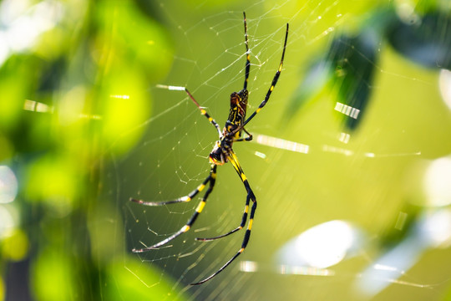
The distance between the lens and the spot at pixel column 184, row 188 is 0.194 metres.
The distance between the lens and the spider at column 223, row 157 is 0.181 metres.
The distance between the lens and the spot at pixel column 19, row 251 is 0.141 metres.
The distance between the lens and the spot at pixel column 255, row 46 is 0.169 metres.
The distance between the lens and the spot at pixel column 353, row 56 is 0.114 metres.
